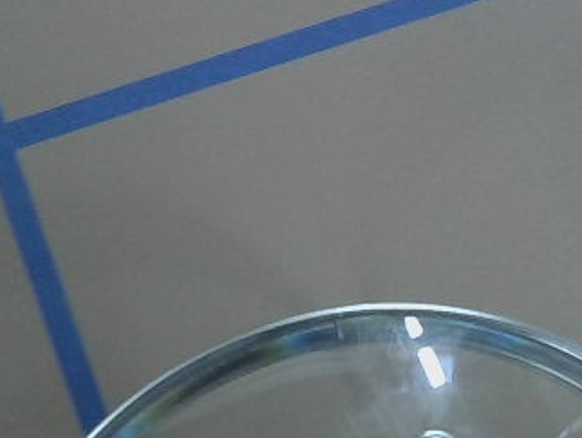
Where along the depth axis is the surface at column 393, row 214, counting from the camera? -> ~296 millimeters.
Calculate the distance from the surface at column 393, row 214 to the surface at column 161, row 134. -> ~86 millimeters.
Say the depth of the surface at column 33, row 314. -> ~295 millimeters.
